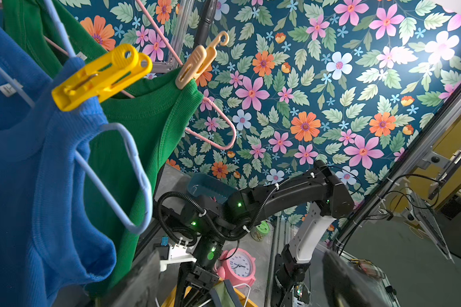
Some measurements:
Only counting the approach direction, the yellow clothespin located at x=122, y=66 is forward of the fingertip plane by 0.058 m.
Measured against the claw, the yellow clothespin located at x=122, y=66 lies left.
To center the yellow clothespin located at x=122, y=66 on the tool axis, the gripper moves 0.069 m left and 0.076 m up.
